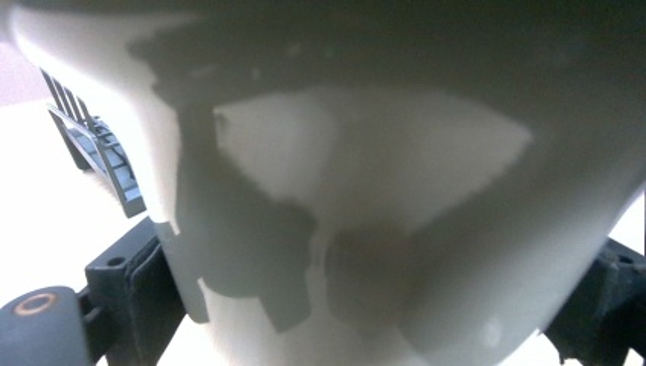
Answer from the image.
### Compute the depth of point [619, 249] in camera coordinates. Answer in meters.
Looks like 0.066 meters.

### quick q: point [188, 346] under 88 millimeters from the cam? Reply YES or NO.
NO

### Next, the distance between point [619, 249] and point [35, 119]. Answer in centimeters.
Looks like 49.9 centimeters.

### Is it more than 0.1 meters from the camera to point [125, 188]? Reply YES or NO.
YES

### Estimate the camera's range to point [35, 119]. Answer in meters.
Estimated at 0.372 meters.

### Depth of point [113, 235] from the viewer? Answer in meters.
I'd estimate 0.213 meters.

